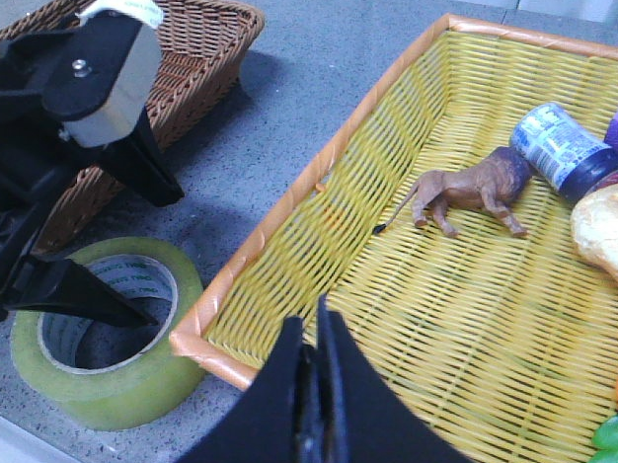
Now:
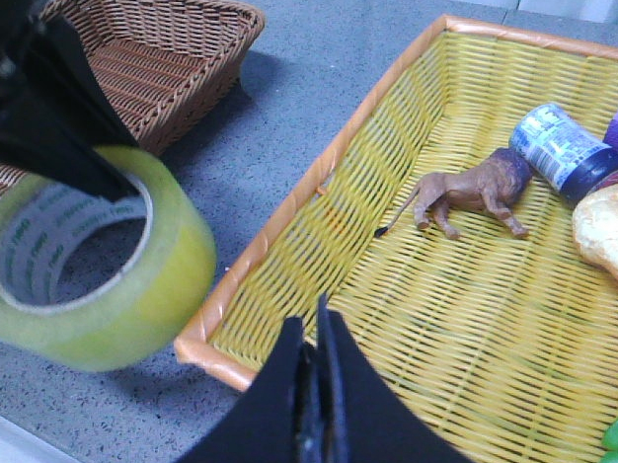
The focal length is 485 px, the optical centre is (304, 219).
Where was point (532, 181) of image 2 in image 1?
[532, 180]
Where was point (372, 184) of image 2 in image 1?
[371, 181]
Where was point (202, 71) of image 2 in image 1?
[202, 71]
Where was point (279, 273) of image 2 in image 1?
[275, 270]
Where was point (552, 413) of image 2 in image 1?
[543, 411]
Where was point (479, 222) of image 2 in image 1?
[477, 221]
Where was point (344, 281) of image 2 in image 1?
[341, 278]
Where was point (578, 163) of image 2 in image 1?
[577, 163]
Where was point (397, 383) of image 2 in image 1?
[390, 380]
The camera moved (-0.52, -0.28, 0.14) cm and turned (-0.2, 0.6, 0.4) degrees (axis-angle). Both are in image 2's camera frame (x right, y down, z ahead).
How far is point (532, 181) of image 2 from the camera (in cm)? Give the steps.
Same point in image 1: (532, 180)
Lens distortion: small
With the camera's turn undone = (532, 180) rotated by (0.2, -0.6, -0.4) degrees = (526, 177)
Disparity in x = 526 − 532 = -6 px, too small to triangulate
Depth ≈ 39.9 cm
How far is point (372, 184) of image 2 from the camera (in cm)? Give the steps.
Same point in image 1: (371, 181)
Lens distortion: small
With the camera's turn undone = (371, 181) rotated by (0.2, -0.6, -0.4) degrees = (366, 179)
Disparity in x = 366 − 372 = -6 px, too small to triangulate
Depth ≈ 37.9 cm
